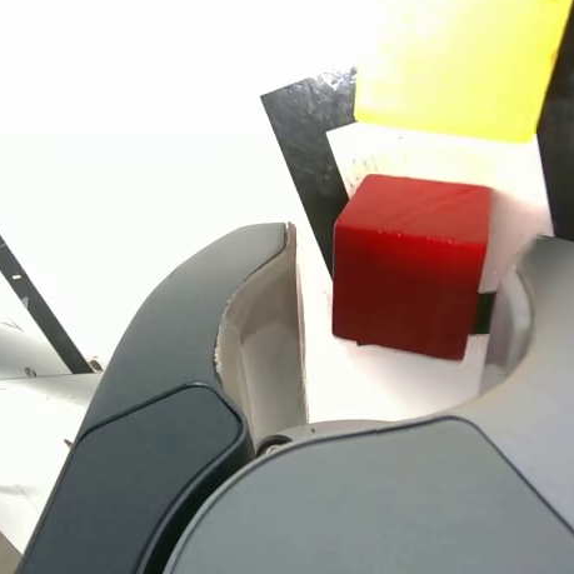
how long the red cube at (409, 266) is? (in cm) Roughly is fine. about 6 cm
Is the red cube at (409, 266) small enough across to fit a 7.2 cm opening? yes
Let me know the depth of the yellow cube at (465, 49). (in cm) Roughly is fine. about 10 cm
